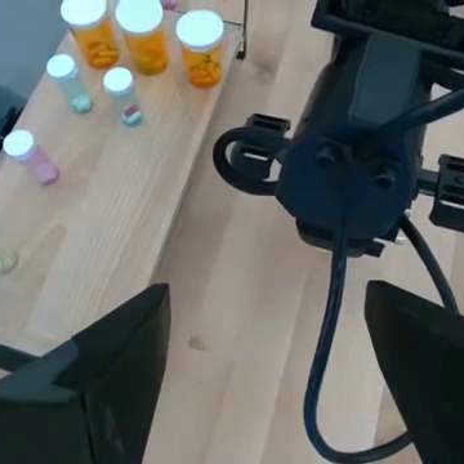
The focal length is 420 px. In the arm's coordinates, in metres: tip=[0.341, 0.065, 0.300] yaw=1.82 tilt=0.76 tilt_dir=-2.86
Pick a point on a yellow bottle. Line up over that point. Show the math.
Yellow bottle: pixel (200, 26)
Going straight down, the gripper lands at: (253, 374)
Gap right in the image: about -0.050 m
Gap up in the image: about 0.306 m
Image right, in the arm's axes = (cos(yaw), sin(yaw)) = (cos(1.82), sin(1.82)) = (-0.247, 0.969)
Image up, in the arm's axes = (-sin(yaw), cos(yaw)) = (-0.969, -0.247)
Move = gap right * image right + gap up * image up = -0.050 * (-0.247, 0.969) + 0.306 * (-0.969, -0.247) = (-0.284, -0.124) m
Target = tip + move = (0.341, 0.065) + (-0.284, -0.124) = (0.057, -0.059) m
Length of the move = sqrt((-0.284)^2 + (-0.124)^2) = 0.310 m
Lined up to begin with (within 0.02 m)? 0.310 >= 0.02, so no
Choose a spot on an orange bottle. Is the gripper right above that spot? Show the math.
Orange bottle: pixel (97, 31)
Going straight down, the gripper lands at: (253, 374)
Gap right in the image: about -0.155 m
Gap up in the image: about 0.316 m
Image right, in the arm's axes = (cos(yaw), sin(yaw)) = (cos(1.82), sin(1.82)) = (-0.247, 0.969)
Image up, in the arm's axes = (-sin(yaw), cos(yaw)) = (-0.969, -0.247)
Move = gap right * image right + gap up * image up = -0.155 * (-0.247, 0.969) + 0.316 * (-0.969, -0.247) = (-0.268, -0.228) m
Target = tip + move = (0.341, 0.065) + (-0.268, -0.228) = (0.073, -0.163) m
Length of the move = sqrt((-0.268)^2 + (-0.228)^2) = 0.352 m
Lined up (within 0.02 m)? 0.352 >= 0.02, so no
